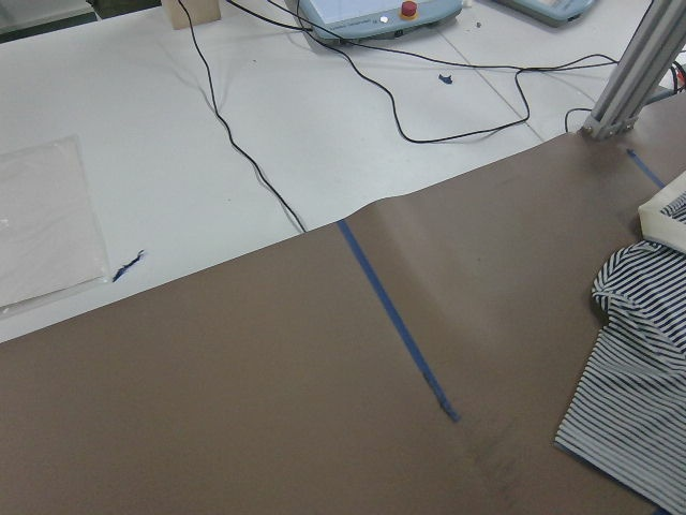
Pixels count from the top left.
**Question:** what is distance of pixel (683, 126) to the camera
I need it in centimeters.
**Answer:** 69.1 cm.

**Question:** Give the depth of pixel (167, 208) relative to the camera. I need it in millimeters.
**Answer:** 720 mm.

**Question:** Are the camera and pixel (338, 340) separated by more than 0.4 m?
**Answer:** Yep.

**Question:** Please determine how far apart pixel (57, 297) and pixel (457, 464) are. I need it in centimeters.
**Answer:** 52.4 cm.

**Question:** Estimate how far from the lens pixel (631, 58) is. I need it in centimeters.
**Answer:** 57.0 cm.

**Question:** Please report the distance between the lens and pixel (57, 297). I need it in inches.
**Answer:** 25.1 in.

